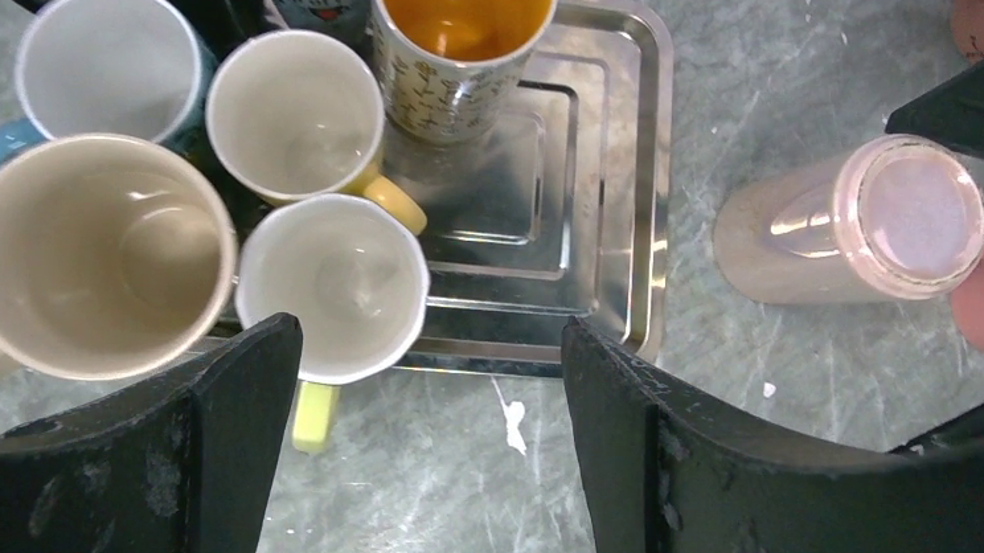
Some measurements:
[request] If image x increased to the left instead, would the x of the blue mug at (117,62) minus the x of the yellow-handled mug at (295,102) be positive or negative?
[reply] Positive
[request] Numbering the items starting from the image's right edge, which gets number 1, the yellow-handled mug at (295,102) or the blue mug at (117,62)?
[reply] The yellow-handled mug
